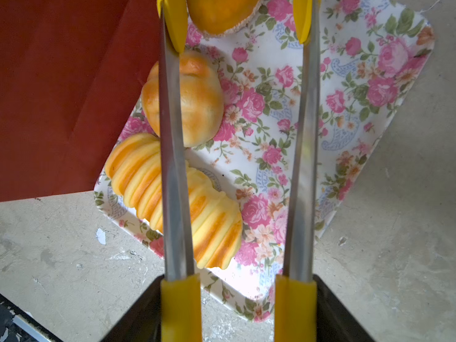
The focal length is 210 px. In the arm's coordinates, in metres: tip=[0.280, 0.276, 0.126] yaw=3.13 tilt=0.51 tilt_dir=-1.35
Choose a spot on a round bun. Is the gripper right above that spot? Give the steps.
Round bun: pixel (203, 102)
Where the gripper would land: (250, 226)
Gap right in the picture ≈ -0.037 m
Gap up in the picture ≈ 0.104 m
Picture right, in the arm's axes = (cos(yaw), sin(yaw)) = (cos(3.13), sin(3.13)) = (-1.000, 0.012)
Picture up, in the arm's axes = (-sin(yaw), cos(yaw)) = (-0.012, -1.000)
Move = gap right × picture right + gap up × picture up = -0.037 × (-1.000, 0.012) + 0.104 × (-0.012, -1.000) = (0.036, -0.104) m
Target = tip + move = (0.280, 0.276) + (0.036, -0.104) = (0.316, 0.172) m
Distance to move = √(0.036² + (-0.104)²) = 0.110 m
Lined up (within 0.02 m)? 0.110 ≥ 0.02, so no
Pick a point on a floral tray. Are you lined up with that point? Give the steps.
Floral tray: pixel (377, 39)
Where the gripper would land: (250, 226)
Gap right in the picture ≈ 0.116 m
Gap up in the picture ≈ 0.166 m
Picture right, in the arm's axes = (cos(yaw), sin(yaw)) = (cos(3.13), sin(3.13)) = (-1.000, 0.012)
Picture up, in the arm's axes = (-sin(yaw), cos(yaw)) = (-0.012, -1.000)
Move = gap right × picture right + gap up × picture up = 0.116 × (-1.000, 0.012) + 0.166 × (-0.012, -1.000) = (-0.118, -0.165) m
Target = tip + move = (0.280, 0.276) + (-0.118, -0.165) = (0.162, 0.111) m
Distance to move = √((-0.118)² + (-0.165)²) = 0.203 m
Lined up (within 0.02 m)? 0.203 ≥ 0.02, so no
